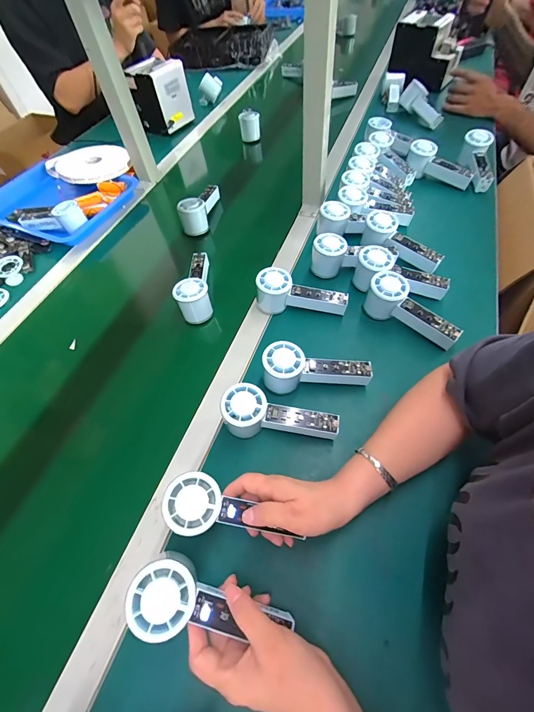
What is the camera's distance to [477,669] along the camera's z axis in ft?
0.703

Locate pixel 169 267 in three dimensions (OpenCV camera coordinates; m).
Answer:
(-0.320, -0.291, 1.044)

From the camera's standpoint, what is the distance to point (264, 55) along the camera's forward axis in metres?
1.293

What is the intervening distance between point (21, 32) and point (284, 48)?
932 mm

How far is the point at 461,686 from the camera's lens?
0.727 ft

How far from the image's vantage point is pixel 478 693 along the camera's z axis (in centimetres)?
20.8

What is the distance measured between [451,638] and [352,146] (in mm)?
887

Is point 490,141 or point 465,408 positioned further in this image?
point 490,141

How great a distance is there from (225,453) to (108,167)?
0.780 meters

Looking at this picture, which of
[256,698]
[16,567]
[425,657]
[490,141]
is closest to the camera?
[256,698]

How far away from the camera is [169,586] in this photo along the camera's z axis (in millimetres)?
276

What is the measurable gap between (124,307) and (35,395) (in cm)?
40.9

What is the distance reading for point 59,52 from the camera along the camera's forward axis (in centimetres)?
97.7

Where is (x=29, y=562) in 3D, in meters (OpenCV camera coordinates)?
(-0.666, 0.580, 0.890)

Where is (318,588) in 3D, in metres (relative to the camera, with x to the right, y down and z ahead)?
(0.055, 0.251, 0.342)

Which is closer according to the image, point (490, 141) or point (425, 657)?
point (425, 657)

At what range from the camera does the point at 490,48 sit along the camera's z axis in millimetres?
1276

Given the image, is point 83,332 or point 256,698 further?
point 83,332

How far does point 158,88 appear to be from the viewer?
0.851 meters

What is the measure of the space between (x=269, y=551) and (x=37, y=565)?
0.918 meters

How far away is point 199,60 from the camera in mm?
1238

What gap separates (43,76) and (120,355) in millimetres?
900

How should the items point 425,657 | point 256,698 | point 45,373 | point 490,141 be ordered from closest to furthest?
point 256,698, point 425,657, point 490,141, point 45,373
